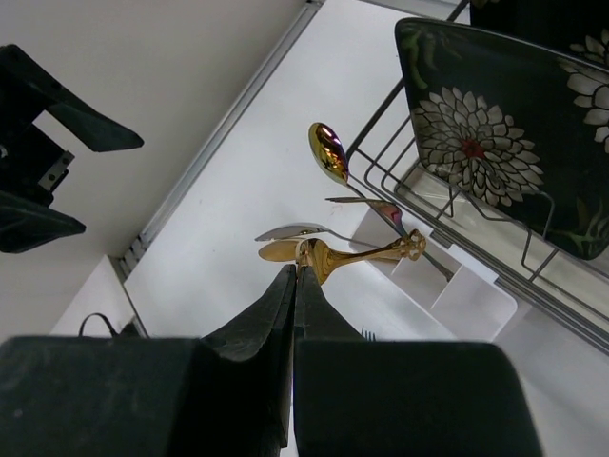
### If you stretched a string from point x=88, y=313 straight to the caddy at pixel x=456, y=288, how long would it be? In cm, please. Roughly is fine.
approx. 77 cm

### From the camera, how far is the caddy at pixel x=456, y=288? In cm, please. Roughly is fine.
approx. 30 cm

### Point x=190, y=211 — depth? In cm, please. Roughly is fine.
approx. 71 cm

### Check if point x=54, y=256 is closer to camera than point x=491, y=226. Return a boolean.
false

